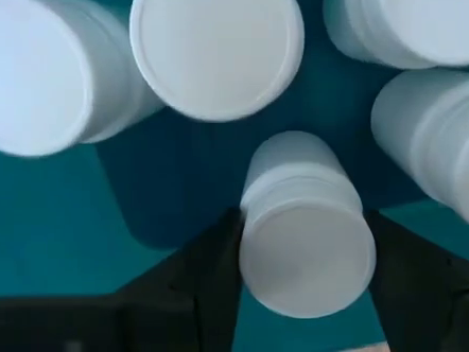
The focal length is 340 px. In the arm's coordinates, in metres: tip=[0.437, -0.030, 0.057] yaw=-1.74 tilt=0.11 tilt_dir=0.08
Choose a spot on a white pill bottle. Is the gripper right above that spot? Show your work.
White pill bottle: at (299, 234)
Where the gripper would land: (303, 224)
Error right in the image ≈ -0.002 m
Error up in the image ≈ 0.008 m (measured in the arm's xy plane; from this camera angle, the point appears below the landing spot)
Image right, in the arm's axes = (cos(yaw), sin(yaw)) = (cos(-1.74), sin(-1.74)) = (-0.168, -0.986)
Image up, in the arm's axes = (-sin(yaw), cos(yaw)) = (0.986, -0.168)
Move = error right × image right + error up × image up = -0.002 × (-0.168, -0.986) + 0.008 × (0.986, -0.168) = (0.008, 0.001) m
Target = tip + move = (0.437, -0.030) + (0.008, 0.001) = (0.445, -0.029) m
Length of the move = √(0.008² + 0.001²) = 0.008 m
Lined up (within 0.02 m)? 0.008 < 0.02, so yes
